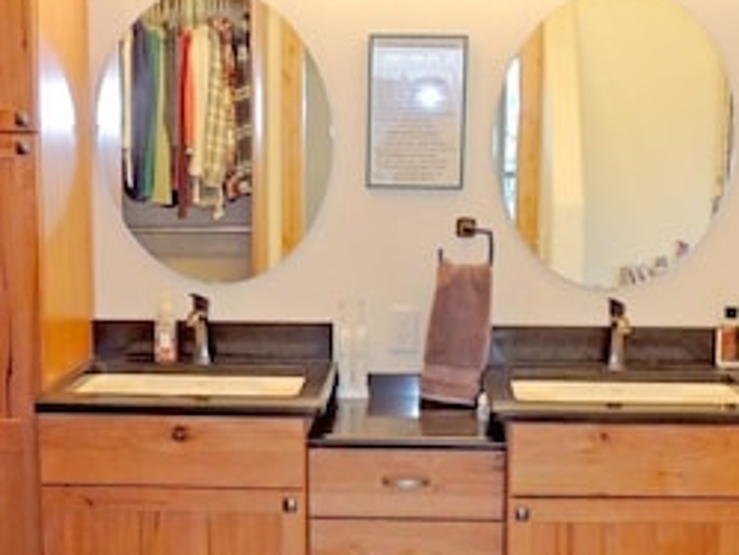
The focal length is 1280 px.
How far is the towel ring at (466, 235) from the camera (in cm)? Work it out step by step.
Opposite edges: (438, 251), (495, 251)
Real size ≈ 15.2 cm
Apparent size = 495 - 438 = 57 px
Depth = focal length * real size / apparent size = 1280 * 15.2 / 57 = 341.3 cm
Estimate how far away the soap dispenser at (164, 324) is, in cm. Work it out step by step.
Opposite edges: (165, 294), (165, 364)
Real size ≈ 18.7 cm
Apparent size = 364 - 294 = 70 px
Depth = focal length * real size / apparent size = 1280 * 18.7 / 70 = 341.9 cm
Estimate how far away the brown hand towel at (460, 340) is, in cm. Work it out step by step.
Opposite edges: (470, 262), (447, 406)
Real size ≈ 37.2 cm
Apparent size = sqrt((470 - 447)^2 + (406 - 262)^2) = 146 px
Depth = focal length * real size / apparent size = 1280 * 37.2 / 146 = 326.1 cm
